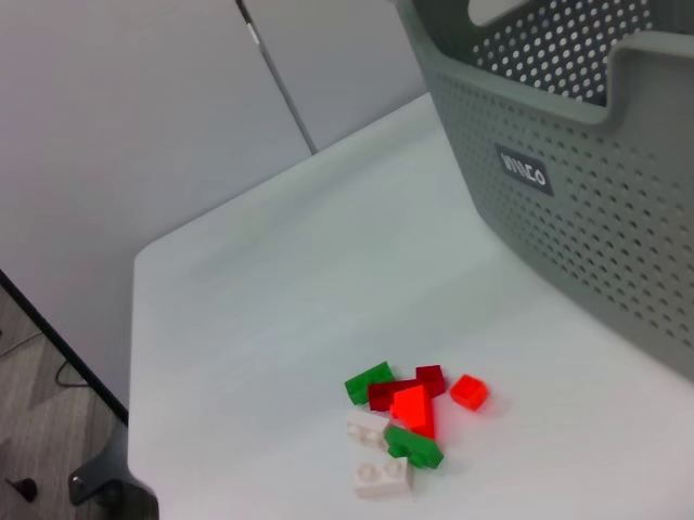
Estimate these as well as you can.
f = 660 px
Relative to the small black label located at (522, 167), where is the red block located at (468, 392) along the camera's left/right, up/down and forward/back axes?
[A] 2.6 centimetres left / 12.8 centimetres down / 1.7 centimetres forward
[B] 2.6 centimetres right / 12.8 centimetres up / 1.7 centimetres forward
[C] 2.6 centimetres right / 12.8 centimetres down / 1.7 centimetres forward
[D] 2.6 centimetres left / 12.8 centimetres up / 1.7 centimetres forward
[A]
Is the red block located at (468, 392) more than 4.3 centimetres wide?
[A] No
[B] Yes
[A]
